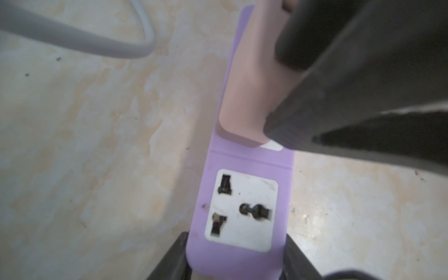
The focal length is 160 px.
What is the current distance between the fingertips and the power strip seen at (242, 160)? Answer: about 0.048 meters
